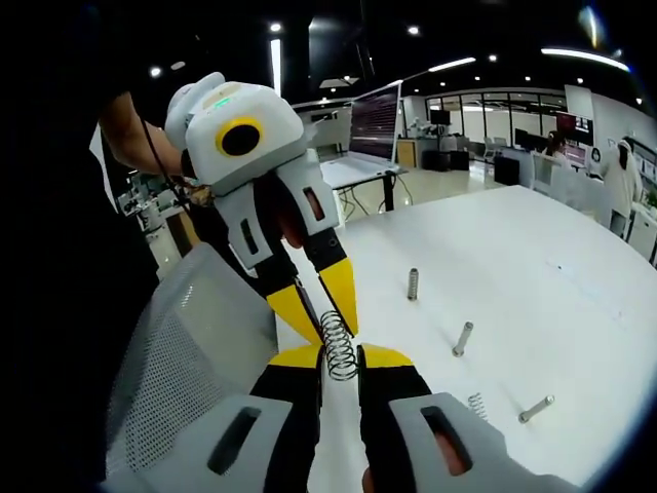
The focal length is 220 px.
Of the point at [155, 201] and the point at [229, 221], the camera is closer to the point at [229, 221].
From the viewpoint of this photo, the point at [326, 252] is 13cm away.
In this photo, of the point at [496, 297] and the point at [185, 134], the more distant one is the point at [496, 297].
From the point at [180, 391] to the point at [229, 221] it is 19cm.
The point at [185, 134] and the point at [409, 249] are 46cm apart.
